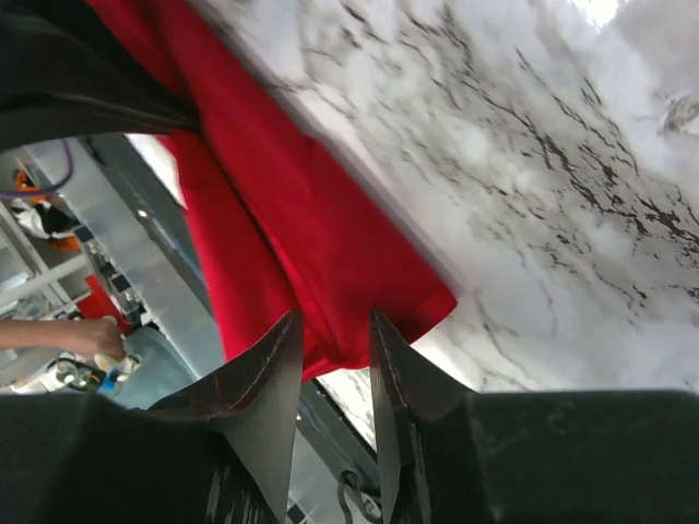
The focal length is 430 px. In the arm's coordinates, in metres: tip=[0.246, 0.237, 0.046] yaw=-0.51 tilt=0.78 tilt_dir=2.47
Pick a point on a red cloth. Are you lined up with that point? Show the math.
Red cloth: at (289, 235)
Where the gripper would land if lowered straight down: (373, 289)
Offset right in the image: about -0.045 m
Offset up in the image: about 0.001 m
Image right, in the arm's axes = (cos(yaw), sin(yaw)) = (cos(-0.51), sin(-0.51)) = (0.873, -0.488)
Image up, in the arm's axes = (-sin(yaw), cos(yaw)) = (0.488, 0.873)
Move = offset right * image right + offset up * image up = -0.045 * (0.873, -0.488) + 0.001 * (0.488, 0.873) = (-0.039, 0.023) m
Target = tip + move = (0.246, 0.237) + (-0.039, 0.023) = (0.207, 0.260) m
Distance to move = sqrt((-0.039)^2 + 0.023^2) = 0.045 m
Lined up (within 0.02 m)? 0.045 >= 0.02, so no
